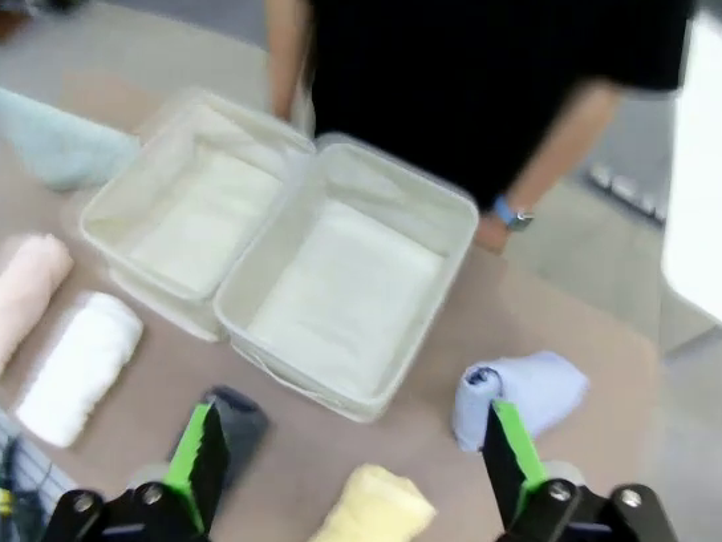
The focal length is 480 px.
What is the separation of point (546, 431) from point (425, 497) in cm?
17.2

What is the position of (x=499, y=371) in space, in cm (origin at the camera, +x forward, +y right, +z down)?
(42.4, 12.7, 9.1)

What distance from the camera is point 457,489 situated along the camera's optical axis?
545 mm

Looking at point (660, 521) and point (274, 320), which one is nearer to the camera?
point (660, 521)

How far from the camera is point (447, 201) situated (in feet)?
1.896

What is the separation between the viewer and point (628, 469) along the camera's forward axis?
51.3 cm

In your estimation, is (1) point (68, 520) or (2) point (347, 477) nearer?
(1) point (68, 520)

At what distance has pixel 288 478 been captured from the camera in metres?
0.581

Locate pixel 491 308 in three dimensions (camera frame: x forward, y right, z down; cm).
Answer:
(63.7, 17.7, 5.1)

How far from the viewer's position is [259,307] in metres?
0.620

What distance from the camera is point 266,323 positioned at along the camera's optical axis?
0.616 meters

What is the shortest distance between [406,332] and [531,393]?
198 millimetres

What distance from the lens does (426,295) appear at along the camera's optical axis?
0.612 metres

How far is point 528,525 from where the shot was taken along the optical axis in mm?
88

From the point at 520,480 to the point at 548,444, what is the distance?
509 mm

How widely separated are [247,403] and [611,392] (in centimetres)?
46.7

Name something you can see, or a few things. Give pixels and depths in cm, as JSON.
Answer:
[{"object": "blue watch", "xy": [508, 217], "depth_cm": 68.8}]

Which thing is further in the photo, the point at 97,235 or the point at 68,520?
the point at 97,235
